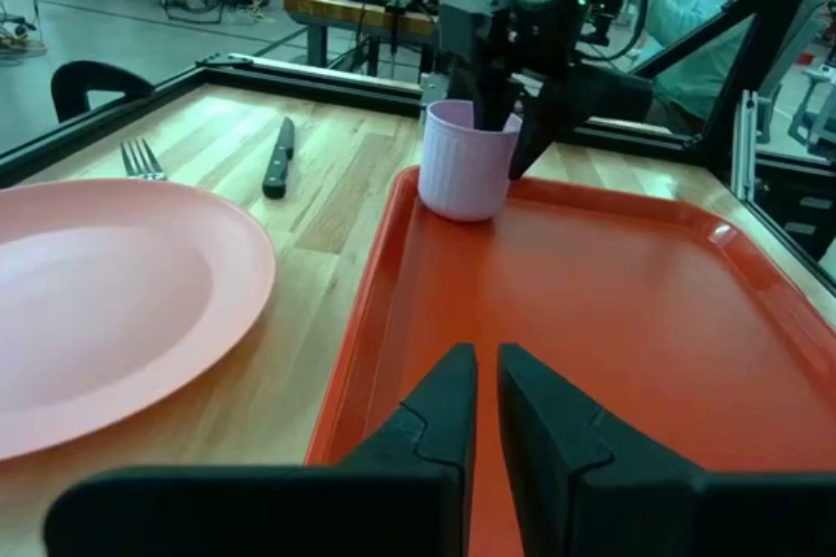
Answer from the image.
| lateral move to align with the handle at (276, 174) | left by 6.9 inches |
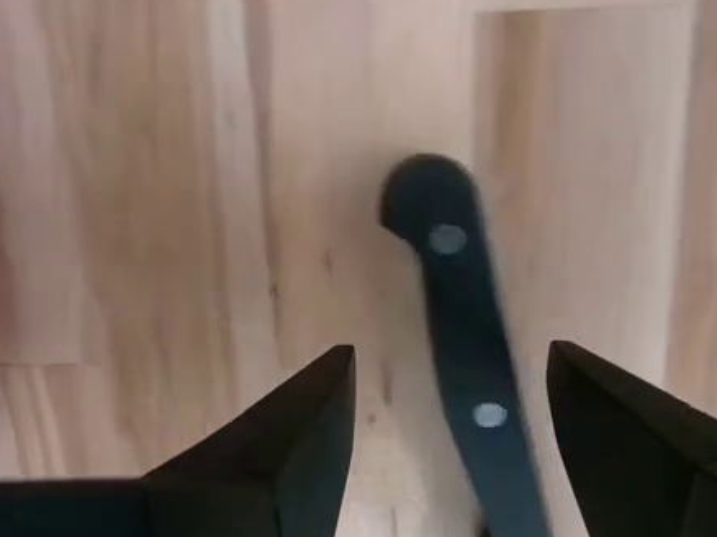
| lateral move to align with the knife at (472, 370) | right by 0.2 inches |
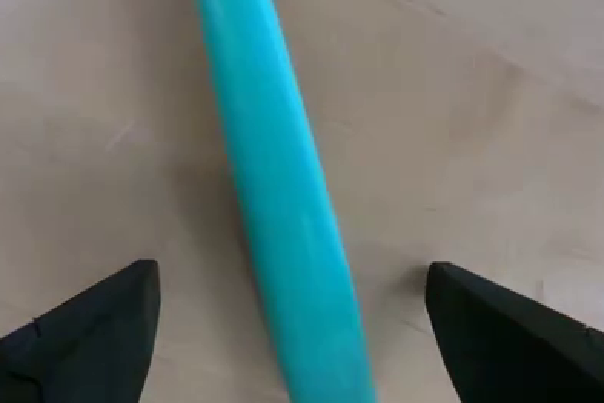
| lateral move to align with the teal stick at (278, 214) | left by 0.2 inches |
